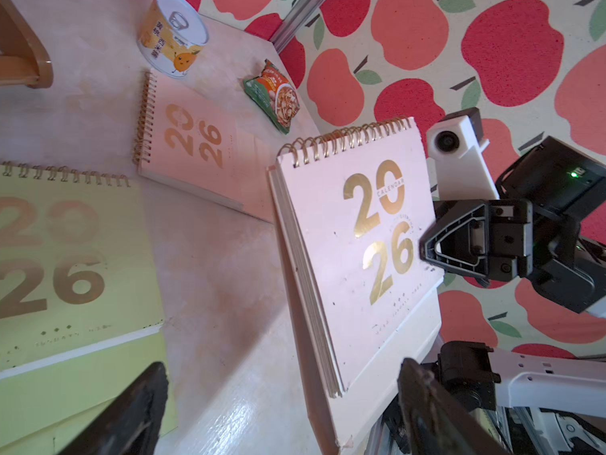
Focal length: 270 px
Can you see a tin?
yep
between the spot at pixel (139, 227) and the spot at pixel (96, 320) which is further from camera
spot at pixel (139, 227)
